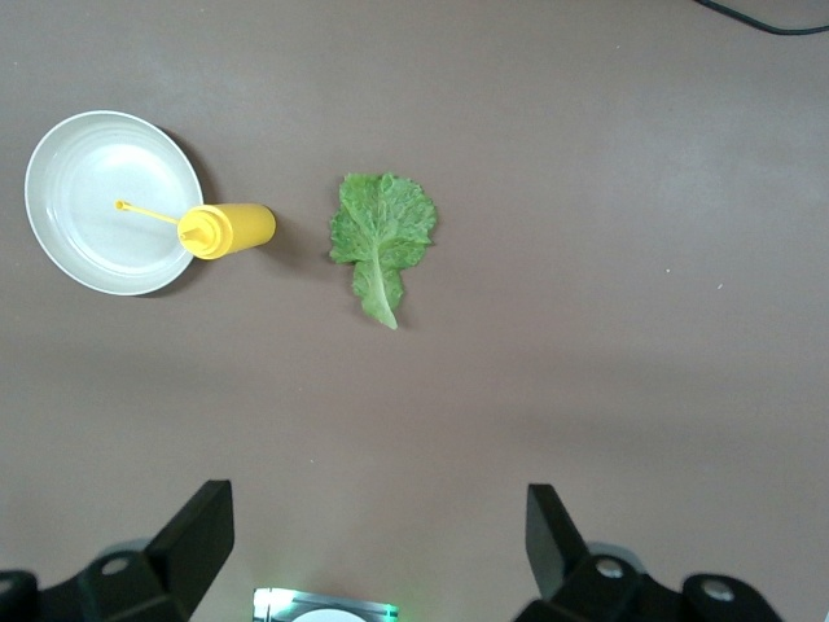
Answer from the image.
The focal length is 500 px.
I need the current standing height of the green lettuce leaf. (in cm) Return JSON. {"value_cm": 2.7}
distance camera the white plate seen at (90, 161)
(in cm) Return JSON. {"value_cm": 55.9}
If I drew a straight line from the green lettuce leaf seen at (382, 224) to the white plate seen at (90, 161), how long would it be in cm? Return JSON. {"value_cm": 33.8}
